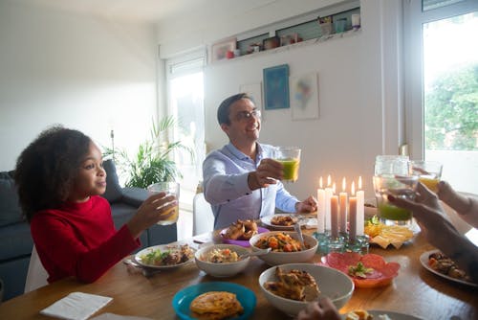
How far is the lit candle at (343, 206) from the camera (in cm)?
131.9
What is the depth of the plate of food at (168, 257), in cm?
116.0
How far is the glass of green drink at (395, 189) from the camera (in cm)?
98.2
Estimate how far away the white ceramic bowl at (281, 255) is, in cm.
107.3
